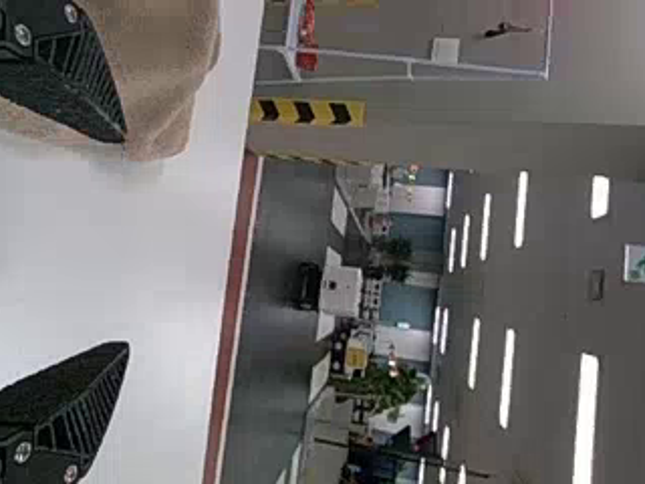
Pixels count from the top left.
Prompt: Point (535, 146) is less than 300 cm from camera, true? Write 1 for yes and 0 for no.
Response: 1

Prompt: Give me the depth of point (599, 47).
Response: Estimated at 206.0 cm.

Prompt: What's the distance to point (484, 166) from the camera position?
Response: Depth: 273.9 cm.

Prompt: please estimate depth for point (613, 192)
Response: Estimated at 368.1 cm.

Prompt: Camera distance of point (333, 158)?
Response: Roughly 290.6 cm from the viewpoint.

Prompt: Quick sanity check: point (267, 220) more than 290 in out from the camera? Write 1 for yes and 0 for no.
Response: 0

